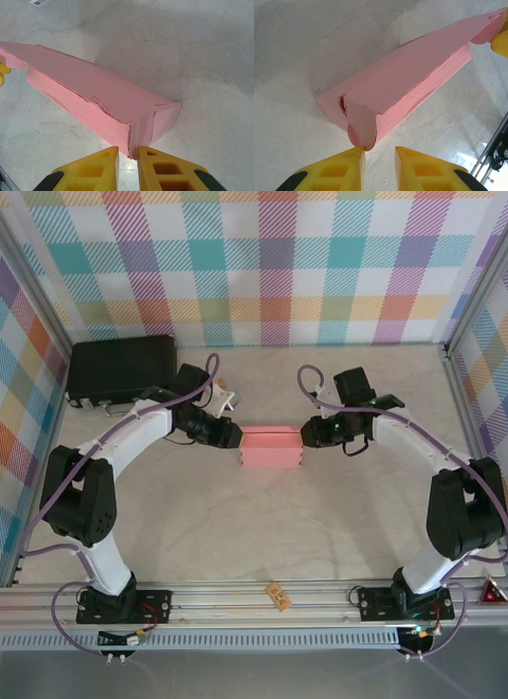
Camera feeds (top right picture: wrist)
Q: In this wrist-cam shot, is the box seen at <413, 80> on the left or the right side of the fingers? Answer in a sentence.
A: To reach the box seen at <413, 80>, the hand has to go right.
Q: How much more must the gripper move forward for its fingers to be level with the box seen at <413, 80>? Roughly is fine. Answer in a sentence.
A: Along the gripper's pointing direction, the box seen at <413, 80> lies ahead of the fingertips by 0.02 metres.
